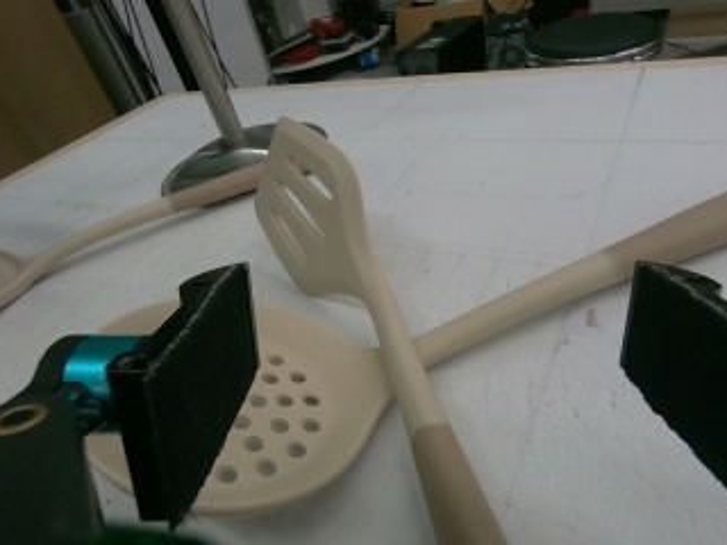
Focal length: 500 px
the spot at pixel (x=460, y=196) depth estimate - 30.5 centimeters
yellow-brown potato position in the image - Yellow-brown potato not visible
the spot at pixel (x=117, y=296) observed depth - 31.2 centimeters
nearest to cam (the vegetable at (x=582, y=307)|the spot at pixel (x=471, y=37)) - Not found
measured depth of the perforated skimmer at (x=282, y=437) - 17.7 centimeters
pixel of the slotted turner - (x=355, y=262)
